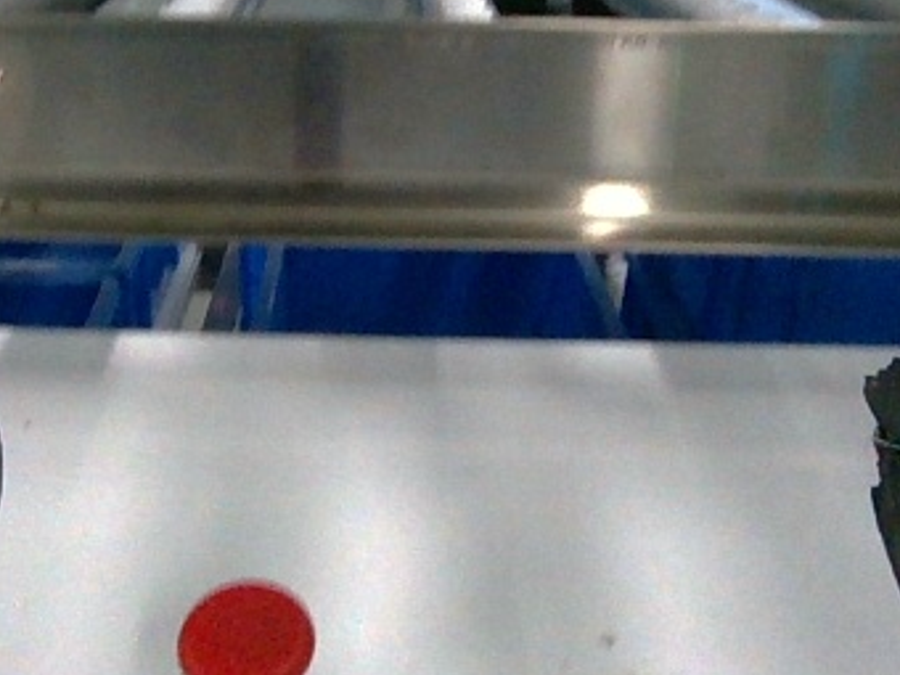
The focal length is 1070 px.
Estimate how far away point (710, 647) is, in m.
0.379
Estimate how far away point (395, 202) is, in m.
0.445
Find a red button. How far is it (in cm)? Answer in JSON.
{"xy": [247, 639], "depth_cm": 29.8}
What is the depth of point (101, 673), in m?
0.367
